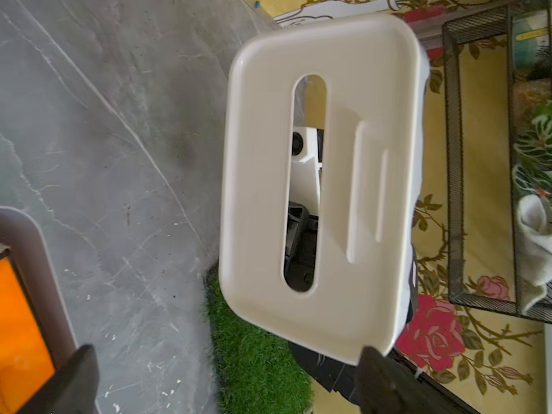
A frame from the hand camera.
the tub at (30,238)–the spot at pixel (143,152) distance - 19 centimetres
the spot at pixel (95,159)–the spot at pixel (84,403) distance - 26 centimetres
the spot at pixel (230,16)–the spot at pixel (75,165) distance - 34 centimetres
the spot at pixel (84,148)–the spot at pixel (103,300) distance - 14 centimetres
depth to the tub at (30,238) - 18 centimetres
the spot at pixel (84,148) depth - 29 centimetres
